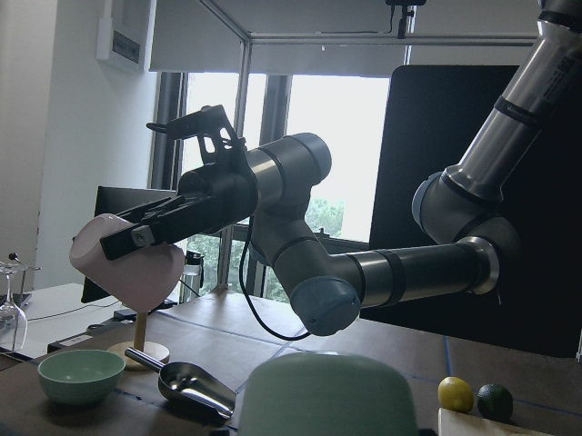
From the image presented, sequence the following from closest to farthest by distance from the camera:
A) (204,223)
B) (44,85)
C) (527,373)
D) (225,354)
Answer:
(204,223), (225,354), (527,373), (44,85)

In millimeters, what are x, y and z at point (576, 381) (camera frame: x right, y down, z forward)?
(727, 412, 1070)

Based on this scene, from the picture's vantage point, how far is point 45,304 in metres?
1.481

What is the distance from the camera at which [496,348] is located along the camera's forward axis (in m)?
1.290

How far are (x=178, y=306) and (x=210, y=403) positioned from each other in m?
0.636

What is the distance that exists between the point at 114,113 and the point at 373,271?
273.9 cm

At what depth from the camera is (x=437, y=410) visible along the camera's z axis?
830mm

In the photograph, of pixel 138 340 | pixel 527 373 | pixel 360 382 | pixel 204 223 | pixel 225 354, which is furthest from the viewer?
pixel 527 373

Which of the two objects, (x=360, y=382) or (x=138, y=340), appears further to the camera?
(x=138, y=340)

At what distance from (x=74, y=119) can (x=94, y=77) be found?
1.015ft

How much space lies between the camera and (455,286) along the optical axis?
610 millimetres

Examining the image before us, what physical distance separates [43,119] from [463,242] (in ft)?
7.763

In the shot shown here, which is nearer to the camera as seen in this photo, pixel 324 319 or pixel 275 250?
pixel 324 319

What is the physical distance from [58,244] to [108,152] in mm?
697

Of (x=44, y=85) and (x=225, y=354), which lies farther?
(x=44, y=85)

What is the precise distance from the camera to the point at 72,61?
7.893 ft

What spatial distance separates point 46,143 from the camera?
2317mm

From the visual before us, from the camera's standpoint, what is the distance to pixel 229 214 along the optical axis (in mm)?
446

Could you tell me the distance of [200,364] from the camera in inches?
35.94

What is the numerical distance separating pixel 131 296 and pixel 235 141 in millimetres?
189

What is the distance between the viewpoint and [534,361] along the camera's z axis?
1.203 meters

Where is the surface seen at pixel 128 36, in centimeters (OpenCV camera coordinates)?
(-106.4, -120.4, 276.3)

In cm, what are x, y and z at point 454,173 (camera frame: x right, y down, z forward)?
(28.2, -8.1, 73.5)
